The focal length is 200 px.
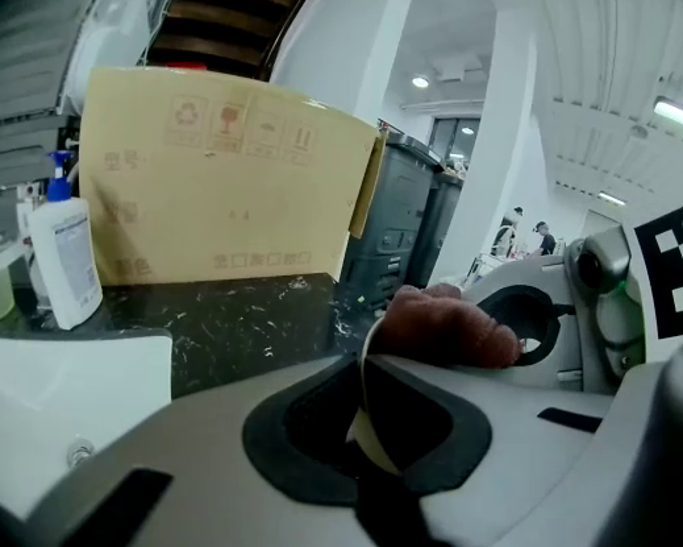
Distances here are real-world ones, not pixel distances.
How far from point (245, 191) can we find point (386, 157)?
727 millimetres

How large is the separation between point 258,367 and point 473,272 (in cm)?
90.6

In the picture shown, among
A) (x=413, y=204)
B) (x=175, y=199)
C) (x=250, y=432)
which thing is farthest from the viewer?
(x=413, y=204)

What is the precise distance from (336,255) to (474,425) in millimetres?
470

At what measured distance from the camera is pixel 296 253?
1.410 feet

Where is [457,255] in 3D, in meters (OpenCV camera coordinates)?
(0.702, -0.107, 1.092)

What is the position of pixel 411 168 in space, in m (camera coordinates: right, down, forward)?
(0.340, -0.520, 0.869)

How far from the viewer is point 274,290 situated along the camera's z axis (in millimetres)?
342

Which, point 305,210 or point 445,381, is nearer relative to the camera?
point 445,381

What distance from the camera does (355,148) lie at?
1.192 ft

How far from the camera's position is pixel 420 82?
3527mm

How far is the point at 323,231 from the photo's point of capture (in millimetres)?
438

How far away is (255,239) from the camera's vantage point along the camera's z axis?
1.180 ft

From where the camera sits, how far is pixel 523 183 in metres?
3.389

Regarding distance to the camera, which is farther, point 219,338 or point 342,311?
point 342,311

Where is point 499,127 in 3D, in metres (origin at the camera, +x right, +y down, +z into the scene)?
(0.881, -0.821, 0.757)

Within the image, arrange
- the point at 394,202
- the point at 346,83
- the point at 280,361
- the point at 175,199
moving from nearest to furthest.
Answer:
the point at 280,361 < the point at 175,199 < the point at 346,83 < the point at 394,202

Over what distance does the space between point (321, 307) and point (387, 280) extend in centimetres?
85.3

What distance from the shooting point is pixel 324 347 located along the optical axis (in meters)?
0.250

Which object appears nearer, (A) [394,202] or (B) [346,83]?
(B) [346,83]

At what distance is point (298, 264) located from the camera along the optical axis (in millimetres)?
447

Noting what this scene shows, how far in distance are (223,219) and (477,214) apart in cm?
120.2

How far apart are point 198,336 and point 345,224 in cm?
36.9
